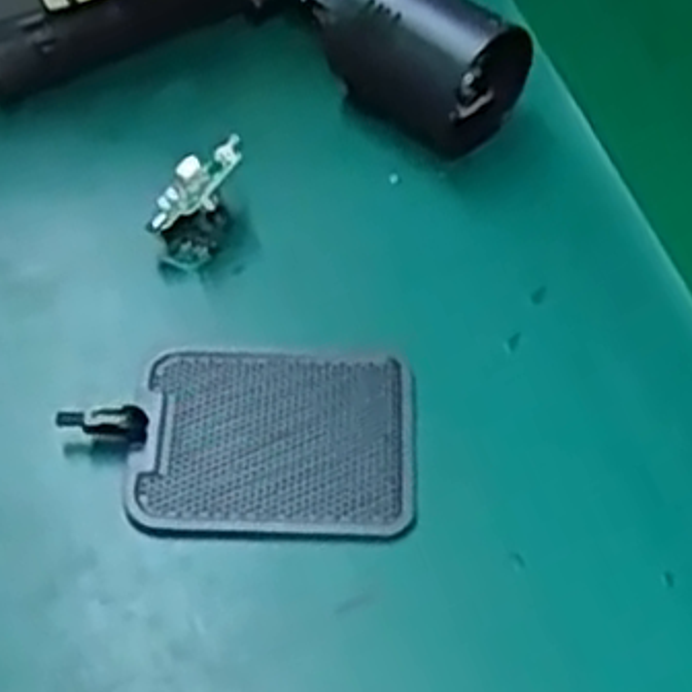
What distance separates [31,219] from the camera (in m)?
0.573

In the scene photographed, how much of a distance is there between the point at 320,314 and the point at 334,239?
1.52 inches

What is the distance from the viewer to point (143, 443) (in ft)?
1.608

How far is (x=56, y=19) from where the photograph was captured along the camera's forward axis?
0.594m

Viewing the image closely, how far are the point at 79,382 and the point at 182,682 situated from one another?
0.131 meters

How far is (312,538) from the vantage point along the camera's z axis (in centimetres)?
46.9

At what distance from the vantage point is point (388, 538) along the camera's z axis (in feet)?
1.544

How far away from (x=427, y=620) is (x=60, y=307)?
19.3 cm

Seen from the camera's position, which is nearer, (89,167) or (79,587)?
(79,587)

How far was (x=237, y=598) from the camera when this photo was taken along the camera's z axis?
45.6cm

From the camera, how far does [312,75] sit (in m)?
0.615

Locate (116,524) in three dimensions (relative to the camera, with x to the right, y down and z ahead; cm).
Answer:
(-7.8, 6.1, 47.3)

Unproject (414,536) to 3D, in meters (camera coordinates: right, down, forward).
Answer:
(0.023, 0.064, 0.472)

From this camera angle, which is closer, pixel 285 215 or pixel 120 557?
pixel 120 557

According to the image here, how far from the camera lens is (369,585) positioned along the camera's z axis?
461 millimetres

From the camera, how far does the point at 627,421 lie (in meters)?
0.507

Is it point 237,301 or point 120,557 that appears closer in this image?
point 120,557

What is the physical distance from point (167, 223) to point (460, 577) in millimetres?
183

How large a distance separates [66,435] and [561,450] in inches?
6.91

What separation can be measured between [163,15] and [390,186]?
13.2cm

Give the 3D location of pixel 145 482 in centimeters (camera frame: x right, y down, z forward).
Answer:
(-6.9, 4.7, 48.0)
